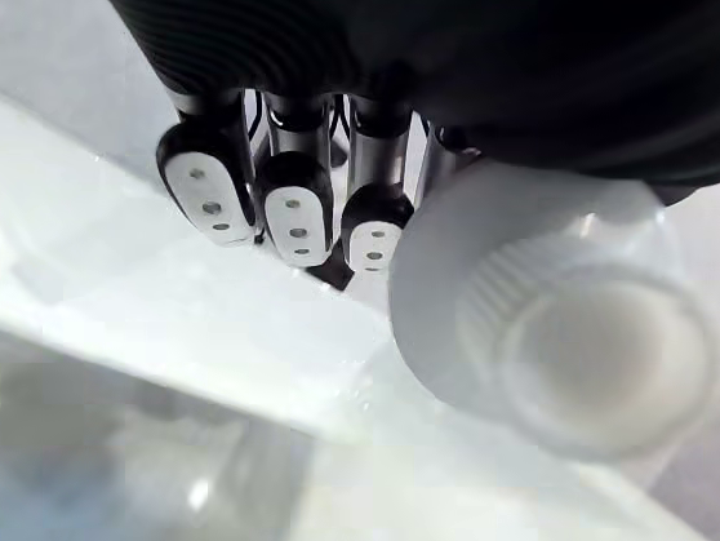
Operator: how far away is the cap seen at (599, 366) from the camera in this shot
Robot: 0.060 m
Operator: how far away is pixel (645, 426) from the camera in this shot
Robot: 0.060 m
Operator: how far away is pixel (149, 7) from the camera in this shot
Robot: 0.063 m
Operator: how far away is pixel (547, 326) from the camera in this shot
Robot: 0.063 m
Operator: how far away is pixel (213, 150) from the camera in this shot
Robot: 0.094 m
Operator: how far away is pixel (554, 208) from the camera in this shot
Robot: 0.068 m
